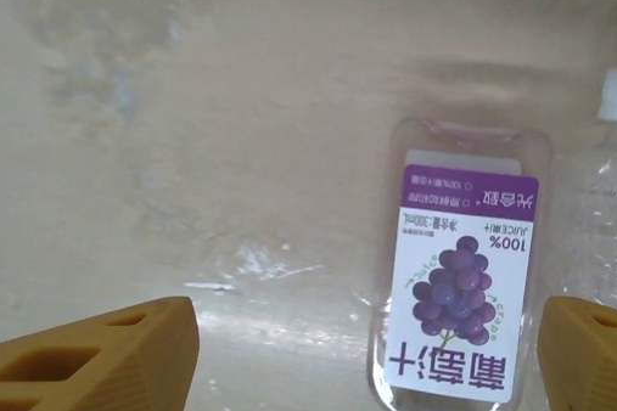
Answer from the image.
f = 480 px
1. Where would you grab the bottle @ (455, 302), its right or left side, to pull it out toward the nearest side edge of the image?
right
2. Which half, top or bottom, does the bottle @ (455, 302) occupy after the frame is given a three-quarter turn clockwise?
top
